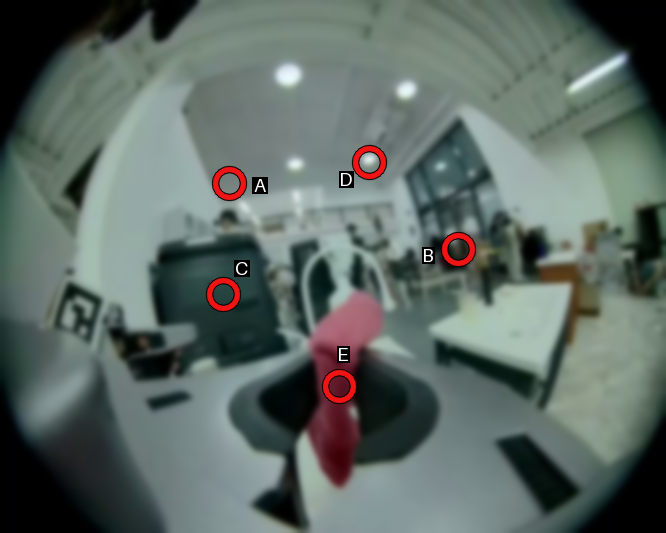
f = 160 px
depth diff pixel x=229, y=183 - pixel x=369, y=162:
-0.73 metres
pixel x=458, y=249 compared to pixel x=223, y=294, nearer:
Pixel x=223, y=294
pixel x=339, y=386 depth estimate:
0.09 metres
